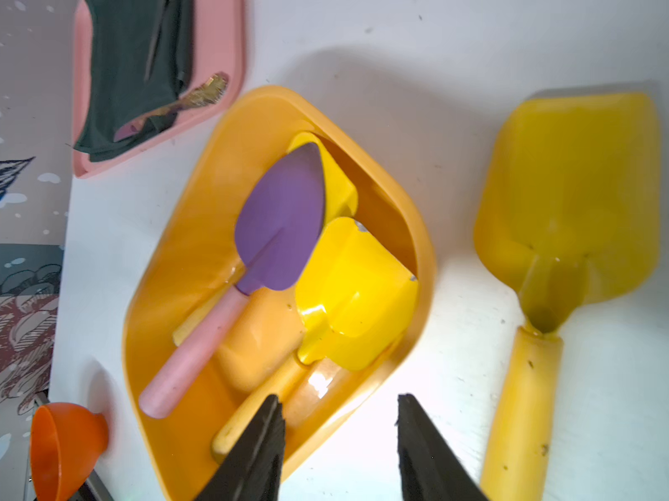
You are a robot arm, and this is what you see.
Query: What distance is there between the spot at pixel (x=411, y=109) and the spot at pixel (x=610, y=133)?
a) 1.2 inches
b) 3.8 inches
c) 0.7 inches
d) 2.1 inches
Result: b
Query: Which is closer to where the photo was taken from, the spot at pixel (x=65, y=167) or the spot at pixel (x=411, y=109)?
a) the spot at pixel (x=411, y=109)
b) the spot at pixel (x=65, y=167)
Result: a
Query: Guess how far the spot at pixel (x=131, y=463) is from the lens.
a) 13.0 inches
b) 7.8 inches
Result: a
